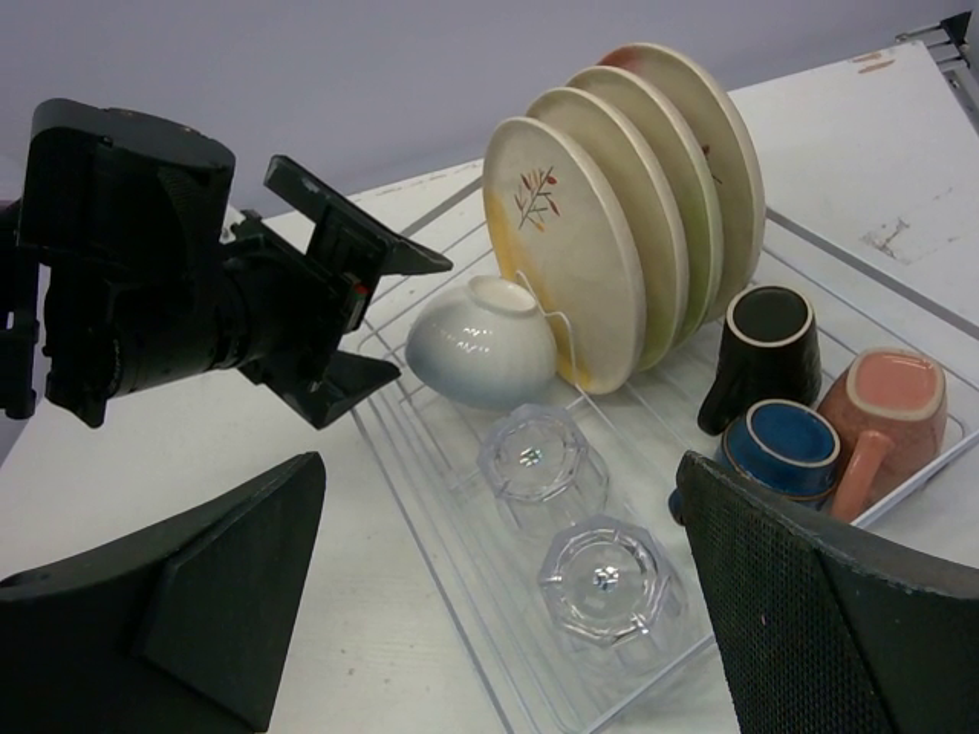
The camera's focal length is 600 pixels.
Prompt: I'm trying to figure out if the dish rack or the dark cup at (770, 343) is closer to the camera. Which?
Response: Looking at the dish rack and the dark cup at (770, 343), what sits nearer the lens is the dark cup.

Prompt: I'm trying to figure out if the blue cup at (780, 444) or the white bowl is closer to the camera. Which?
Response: Looking at the blue cup at (780, 444) and the white bowl, what sits nearer the lens is the blue cup.

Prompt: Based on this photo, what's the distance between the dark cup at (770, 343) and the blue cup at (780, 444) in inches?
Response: The segment joining the dark cup at (770, 343) and the blue cup at (780, 444) has a length of 2.6 inches.

